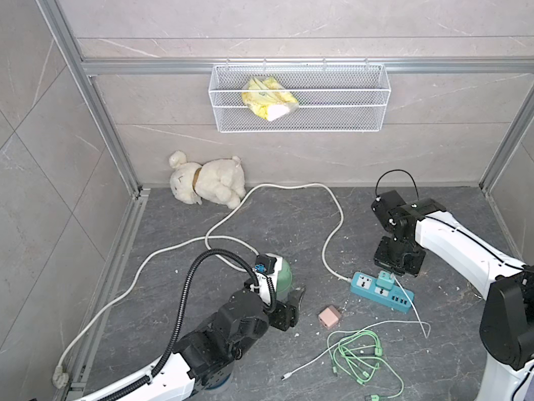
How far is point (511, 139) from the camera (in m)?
1.102
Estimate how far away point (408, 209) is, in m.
0.679
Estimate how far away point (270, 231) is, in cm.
111.8
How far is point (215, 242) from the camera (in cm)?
108.2
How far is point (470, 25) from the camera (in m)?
0.879
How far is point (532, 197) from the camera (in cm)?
106.6
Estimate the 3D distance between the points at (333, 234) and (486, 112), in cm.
56.1
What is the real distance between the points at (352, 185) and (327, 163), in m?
0.112
